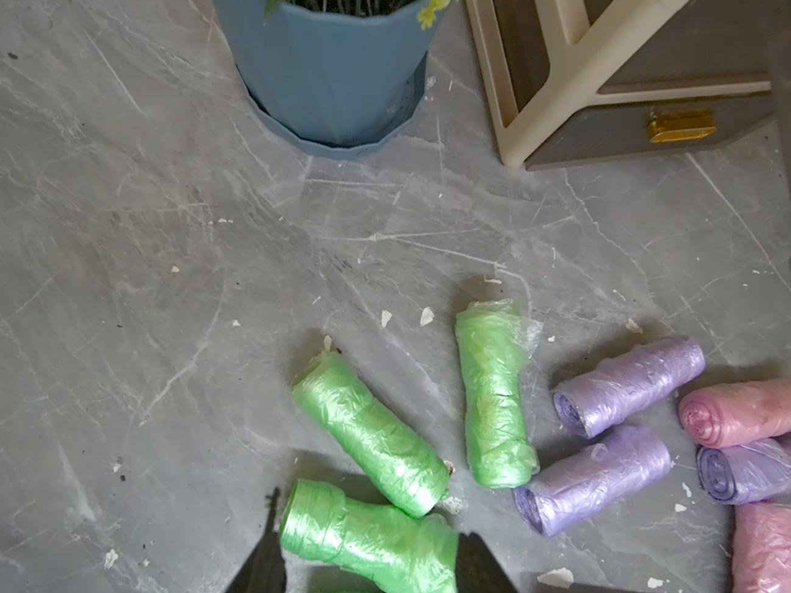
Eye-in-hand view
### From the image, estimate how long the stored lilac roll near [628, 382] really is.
Roughly 104 millimetres.

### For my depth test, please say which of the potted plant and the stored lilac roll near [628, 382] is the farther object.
The stored lilac roll is the more distant one.

